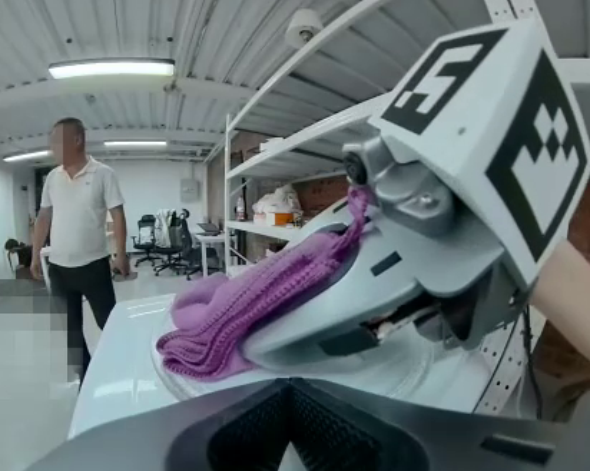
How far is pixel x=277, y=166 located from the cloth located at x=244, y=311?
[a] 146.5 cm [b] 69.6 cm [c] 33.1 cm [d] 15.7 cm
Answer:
a
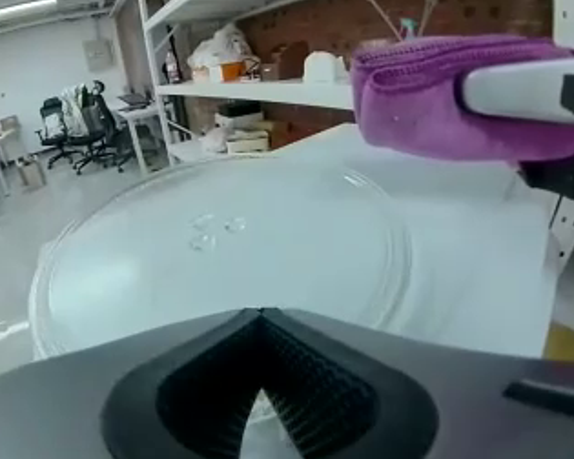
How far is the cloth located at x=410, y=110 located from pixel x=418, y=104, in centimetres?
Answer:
0.5 cm
